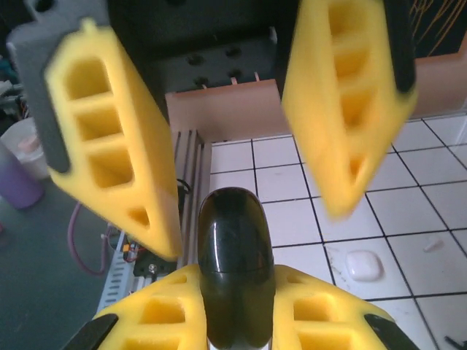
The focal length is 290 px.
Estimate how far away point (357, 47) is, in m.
0.074
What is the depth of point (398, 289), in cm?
40.3
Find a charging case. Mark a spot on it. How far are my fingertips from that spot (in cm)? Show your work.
Where the fingertips would meet: pixel (239, 284), depth ≈ 9.3 cm
Charging case: pixel (363, 266), depth ≈ 42.7 cm
Forward = object depth - fingertip depth = 42.7 - 9.3 = 33.4 cm
Right of the fingertips ≈ 19.3 cm
Down from the fingertips ≈ 9.8 cm
Straight-line distance = √(forward² + right² + down²) = √(33.4² + 19.3² + 9.8²) = 39.8 cm
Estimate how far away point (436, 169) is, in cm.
55.3
